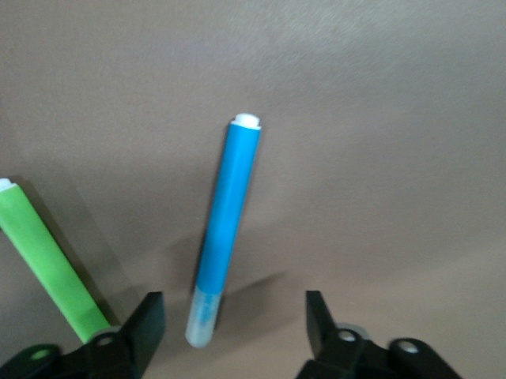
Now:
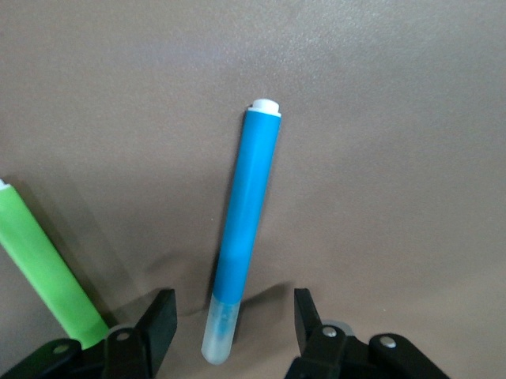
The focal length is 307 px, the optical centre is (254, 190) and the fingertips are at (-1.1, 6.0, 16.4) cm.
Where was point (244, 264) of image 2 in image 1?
[225, 258]
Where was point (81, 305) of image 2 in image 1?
[77, 290]
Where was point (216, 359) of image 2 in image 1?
[198, 343]
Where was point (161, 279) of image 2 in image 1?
[151, 271]
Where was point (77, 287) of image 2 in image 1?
[74, 274]
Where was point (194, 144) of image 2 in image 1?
[183, 151]
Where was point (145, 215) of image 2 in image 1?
[137, 213]
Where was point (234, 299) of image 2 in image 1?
[216, 290]
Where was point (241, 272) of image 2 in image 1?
[222, 266]
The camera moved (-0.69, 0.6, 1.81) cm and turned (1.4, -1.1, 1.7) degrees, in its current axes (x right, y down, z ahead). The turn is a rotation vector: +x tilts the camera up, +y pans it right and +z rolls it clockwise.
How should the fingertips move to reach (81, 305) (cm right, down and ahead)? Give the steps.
Match in image 1: (77, 290)
Lens distortion: small
Corrected for the turn = (77, 290) rotated by (-1.4, 1.1, -1.7) degrees = (86, 302)
Parallax in x = 86 - 81 = 5 px, too small to triangulate
Estimated depth: about 14.4 cm
Right of the camera = (x - centre x) * depth / focal length = (81 - 254) * 14.4 / 307 = -8.1 cm
Down from the camera = (y - centre y) * depth / focal length = (305 - 190) * 14.4 / 307 = 5.4 cm
Offset = (right, down, depth) - fingertips = (-8.1, 5.4, 14.4) - (-1.1, 6.0, 16.4) = (-7.0, -0.6, -2.0) cm
Is that point where the fingertips would close? no
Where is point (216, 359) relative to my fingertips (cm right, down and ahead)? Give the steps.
Match in image 1: (198, 343)
Lens distortion: small
Corrected for the turn = (198, 343) rotated by (-1.4, 1.1, -1.7) degrees = (208, 354)
Parallax in x = 208 - 216 = -8 px, too small to triangulate
Estimated depth: about 15.5 cm
Right of the camera = (x - centre x) * depth / focal length = (216 - 254) * 15.5 / 307 = -1.9 cm
Down from the camera = (y - centre y) * depth / focal length = (359 - 190) * 15.5 / 307 = 8.5 cm
Offset = (right, down, depth) - fingertips = (-1.9, 8.5, 15.5) - (-1.1, 6.0, 16.4) = (-0.8, 2.5, -0.9) cm
Is that point where the fingertips would close? no
